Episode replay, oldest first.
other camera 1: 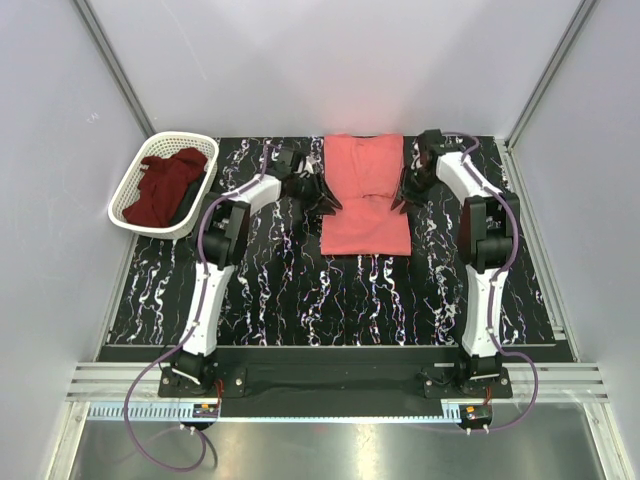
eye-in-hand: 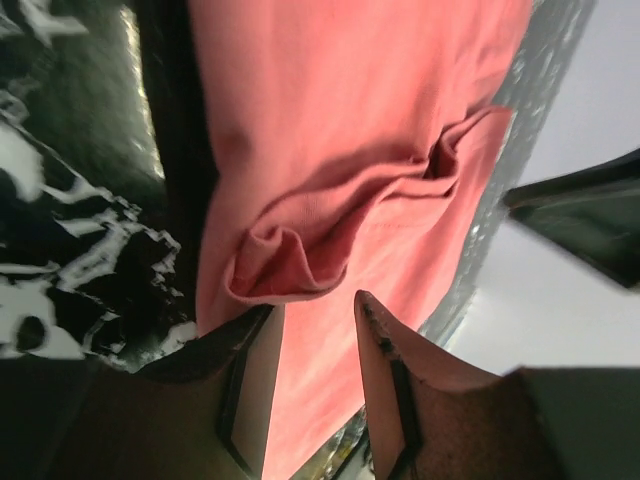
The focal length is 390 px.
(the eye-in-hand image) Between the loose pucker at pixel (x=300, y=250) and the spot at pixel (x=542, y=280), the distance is 28.0 inches.
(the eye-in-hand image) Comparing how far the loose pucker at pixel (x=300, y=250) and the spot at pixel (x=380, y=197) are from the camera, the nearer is the loose pucker at pixel (x=300, y=250).
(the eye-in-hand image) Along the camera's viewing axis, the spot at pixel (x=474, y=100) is 8.5 inches out.
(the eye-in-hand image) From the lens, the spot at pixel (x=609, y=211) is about 8.5 inches away.
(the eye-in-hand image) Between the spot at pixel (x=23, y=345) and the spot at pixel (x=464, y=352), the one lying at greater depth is the spot at pixel (x=464, y=352).
